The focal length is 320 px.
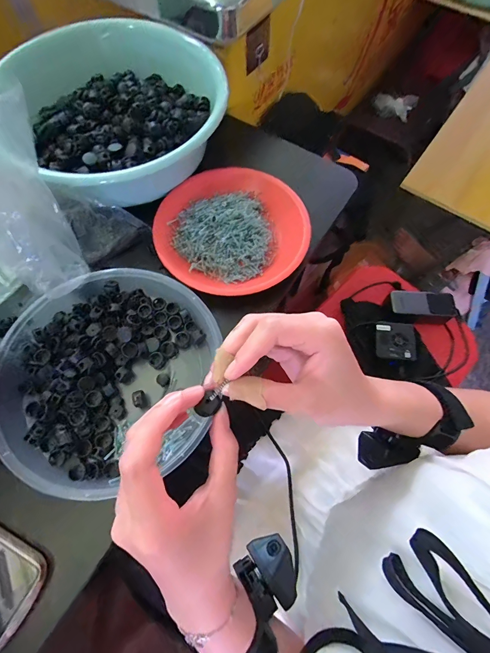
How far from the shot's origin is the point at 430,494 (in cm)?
23.7

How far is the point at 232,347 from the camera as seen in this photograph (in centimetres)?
21.1

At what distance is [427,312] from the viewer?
68.2 cm

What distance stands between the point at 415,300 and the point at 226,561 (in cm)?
63.1

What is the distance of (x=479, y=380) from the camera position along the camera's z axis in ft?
3.987

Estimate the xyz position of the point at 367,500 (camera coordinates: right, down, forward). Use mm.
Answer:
(106, 151, 281)

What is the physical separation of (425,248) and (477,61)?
2.256 ft

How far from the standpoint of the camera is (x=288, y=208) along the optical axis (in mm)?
437

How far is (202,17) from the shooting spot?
0.435 meters

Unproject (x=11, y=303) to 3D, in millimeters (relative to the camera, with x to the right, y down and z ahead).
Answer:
(-290, -29, 403)

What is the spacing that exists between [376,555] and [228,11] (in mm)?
623

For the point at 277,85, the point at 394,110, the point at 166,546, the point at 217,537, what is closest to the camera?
the point at 166,546

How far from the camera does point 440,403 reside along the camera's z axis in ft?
0.959

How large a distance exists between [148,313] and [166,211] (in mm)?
148

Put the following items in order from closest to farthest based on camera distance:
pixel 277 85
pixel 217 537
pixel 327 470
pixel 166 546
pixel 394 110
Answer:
pixel 166 546
pixel 217 537
pixel 327 470
pixel 277 85
pixel 394 110

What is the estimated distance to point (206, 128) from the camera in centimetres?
39.6

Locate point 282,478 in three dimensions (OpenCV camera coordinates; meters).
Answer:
(0.052, 0.211, 0.452)

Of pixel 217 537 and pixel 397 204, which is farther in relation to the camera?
pixel 397 204

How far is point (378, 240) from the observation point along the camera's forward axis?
1.413 metres

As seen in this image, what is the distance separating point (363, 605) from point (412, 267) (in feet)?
4.710

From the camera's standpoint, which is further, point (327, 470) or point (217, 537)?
point (327, 470)

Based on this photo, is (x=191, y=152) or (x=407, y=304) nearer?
(x=191, y=152)

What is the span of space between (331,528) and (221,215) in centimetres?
36.6
